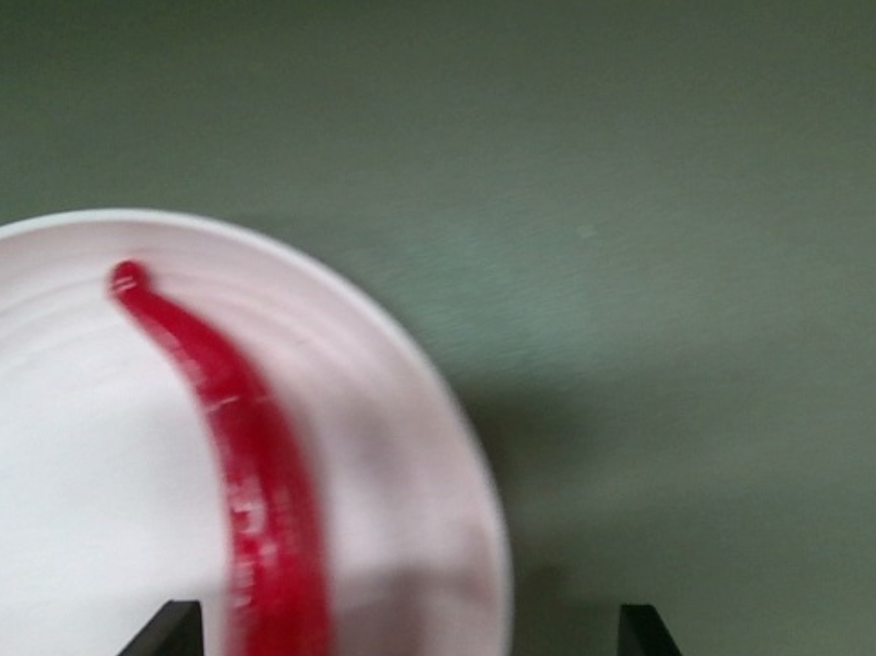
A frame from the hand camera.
> Left or right: where is the chili at [244, 489] relative to the jaws?
left
> What is the remaining forward travel for the fingers to reach the chili at [244, 489], in centimeters?
1.5
